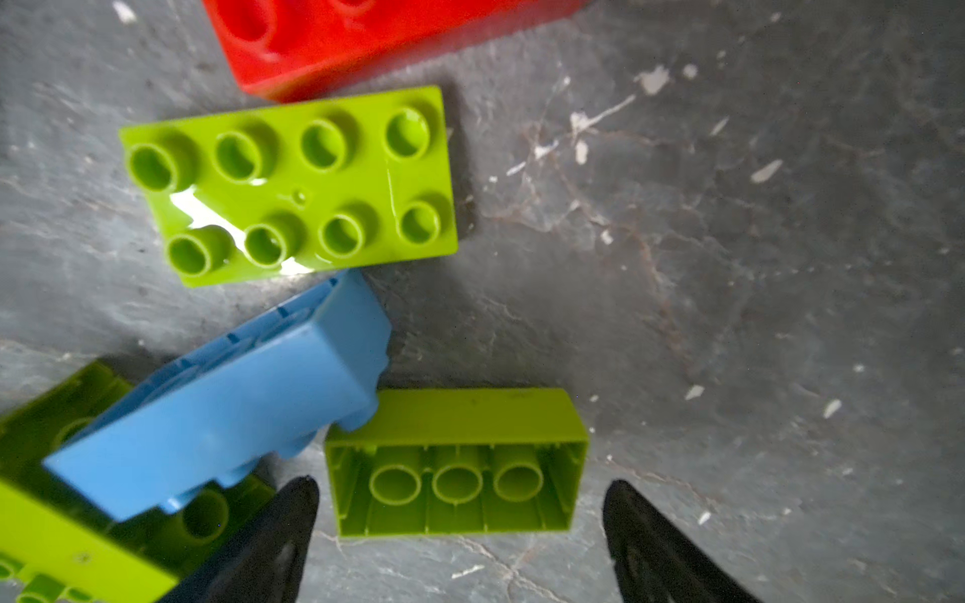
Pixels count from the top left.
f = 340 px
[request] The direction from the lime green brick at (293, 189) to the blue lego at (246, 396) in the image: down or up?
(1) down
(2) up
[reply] (1) down
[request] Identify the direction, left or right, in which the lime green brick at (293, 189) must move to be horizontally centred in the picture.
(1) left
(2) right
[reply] (2) right
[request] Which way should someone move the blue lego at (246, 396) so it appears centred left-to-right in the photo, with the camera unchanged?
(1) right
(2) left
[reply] (1) right
